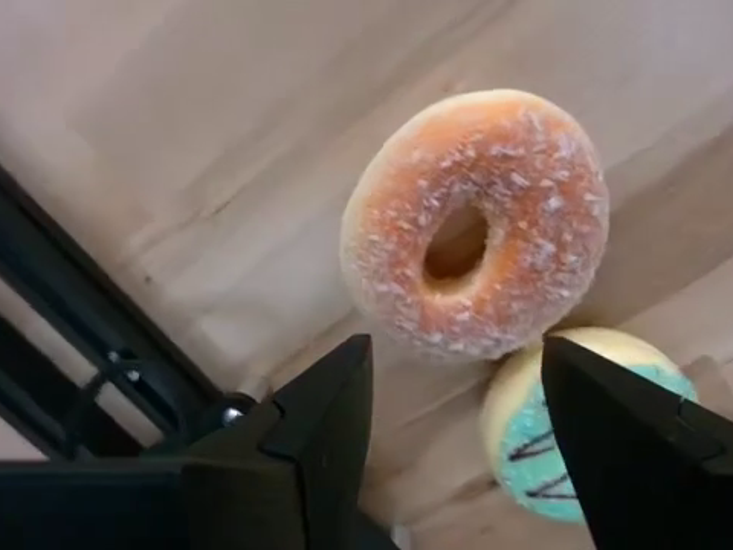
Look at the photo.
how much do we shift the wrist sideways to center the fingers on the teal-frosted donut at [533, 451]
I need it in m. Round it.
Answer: right by 0.04
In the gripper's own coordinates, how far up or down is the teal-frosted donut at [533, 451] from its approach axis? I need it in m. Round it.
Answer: down by 0.07
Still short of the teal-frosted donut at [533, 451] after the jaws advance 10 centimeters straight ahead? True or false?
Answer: False.
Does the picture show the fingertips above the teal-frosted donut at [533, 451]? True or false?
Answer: True.
